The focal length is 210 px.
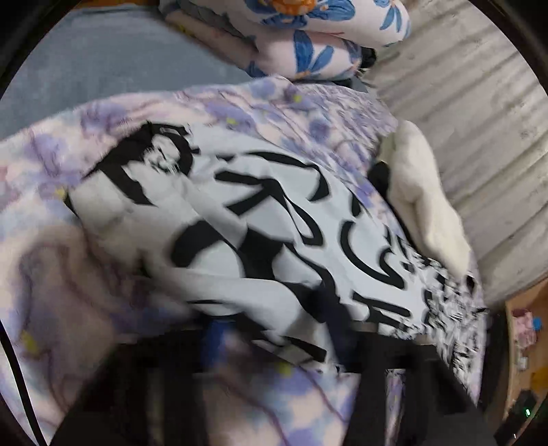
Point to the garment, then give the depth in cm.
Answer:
(274, 219), 13.0 cm

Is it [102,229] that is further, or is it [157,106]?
[157,106]

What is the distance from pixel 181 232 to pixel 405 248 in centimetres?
30.3

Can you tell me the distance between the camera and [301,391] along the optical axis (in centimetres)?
9.5

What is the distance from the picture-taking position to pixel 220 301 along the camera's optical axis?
0.075 m

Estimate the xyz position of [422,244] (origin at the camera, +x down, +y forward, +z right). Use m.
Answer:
(0.021, 0.305, 0.265)

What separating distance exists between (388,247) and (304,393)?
0.182 meters

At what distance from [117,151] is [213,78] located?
23.9 centimetres

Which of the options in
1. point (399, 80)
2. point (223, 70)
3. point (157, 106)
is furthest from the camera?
point (399, 80)

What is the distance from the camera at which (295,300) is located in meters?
0.088

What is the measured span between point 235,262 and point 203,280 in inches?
0.64

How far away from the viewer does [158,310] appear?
0.081 m

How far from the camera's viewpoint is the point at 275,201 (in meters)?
0.137

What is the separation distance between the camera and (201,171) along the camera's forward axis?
0.407ft

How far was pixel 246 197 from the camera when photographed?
0.425 ft

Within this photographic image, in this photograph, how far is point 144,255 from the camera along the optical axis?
0.240 feet

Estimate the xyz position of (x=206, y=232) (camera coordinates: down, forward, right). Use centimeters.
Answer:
(0.0, 8.3, -2.7)

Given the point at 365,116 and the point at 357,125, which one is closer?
the point at 357,125
